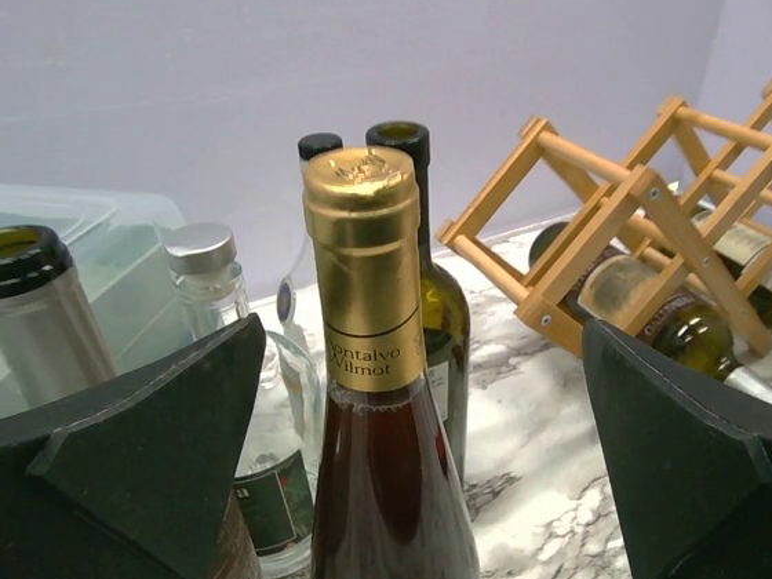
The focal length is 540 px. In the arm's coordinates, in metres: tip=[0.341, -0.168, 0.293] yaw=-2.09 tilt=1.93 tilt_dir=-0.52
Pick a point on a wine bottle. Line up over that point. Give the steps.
Wine bottle: at (370, 382)
Going straight down, the gripper lands at: (421, 332)
Gap right in the image ~ -0.015 m
Gap up in the image ~ -0.003 m
Image right, in the arm's axes = (cos(yaw), sin(yaw)) = (cos(-2.09), sin(-2.09)) = (-0.496, -0.868)
Image up, in the arm's axes = (-sin(yaw), cos(yaw)) = (0.868, -0.496)
Move = gap right * image right + gap up * image up = -0.015 * (-0.496, -0.868) + (-0.003) * (0.868, -0.496) = (0.005, 0.015) m
Target = tip + move = (0.341, -0.168) + (0.005, 0.015) = (0.346, -0.153) m
Distance to move = sqrt(0.005**2 + 0.015**2) = 0.016 m
Lined up already (within 0.02 m)? 0.016 < 0.02, so yes
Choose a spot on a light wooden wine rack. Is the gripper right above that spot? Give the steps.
Light wooden wine rack: at (648, 196)
Going straight down, the gripper lands at: (421, 332)
Gap right in the image ~ 0.133 m
Gap up in the image ~ 0.194 m
Image right, in the arm's axes = (cos(yaw), sin(yaw)) = (cos(-2.09), sin(-2.09)) = (-0.496, -0.868)
Image up, in the arm's axes = (-sin(yaw), cos(yaw)) = (0.868, -0.496)
Move = gap right * image right + gap up * image up = 0.133 * (-0.496, -0.868) + 0.194 * (0.868, -0.496) = (0.102, -0.212) m
Target = tip + move = (0.341, -0.168) + (0.102, -0.212) = (0.443, -0.380) m
Distance to move = sqrt(0.102**2 + (-0.212)**2) = 0.235 m
Lined up (within 0.02 m)? 0.235 >= 0.02, so no
